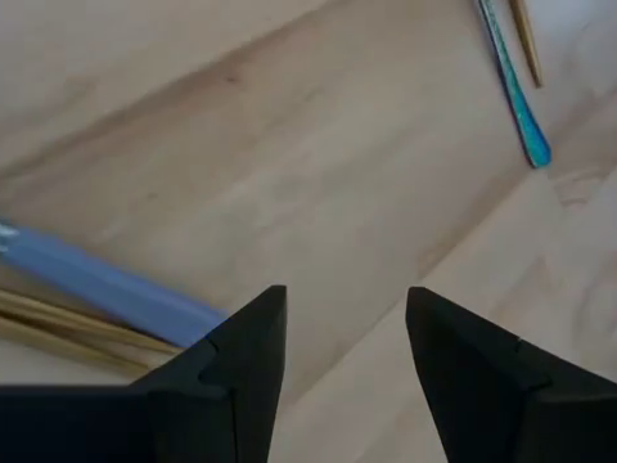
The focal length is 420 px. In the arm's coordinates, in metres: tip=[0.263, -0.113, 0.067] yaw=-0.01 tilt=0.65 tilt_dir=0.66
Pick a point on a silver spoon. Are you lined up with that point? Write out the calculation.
Silver spoon: at (160, 310)
Going straight down, the gripper lands at: (245, 287)
Error right in the image ≈ -0.035 m
Error up in the image ≈ -0.007 m
Image right, in the arm's axes = (cos(yaw), sin(yaw)) = (cos(-0.01), sin(-0.01)) = (1.000, -0.010)
Image up, in the arm's axes = (-sin(yaw), cos(yaw)) = (0.010, 1.000)
Move = error right * image right + error up * image up = -0.035 * (1.000, -0.010) + (-0.007) * (0.010, 1.000) = (-0.035, -0.007) m
Target = tip + move = (0.263, -0.113) + (-0.035, -0.007) = (0.228, -0.120) m
Length of the move = sqrt((-0.035)^2 + (-0.007)^2) = 0.036 m
Lined up (within 0.02 m)? 0.036 >= 0.02, so no
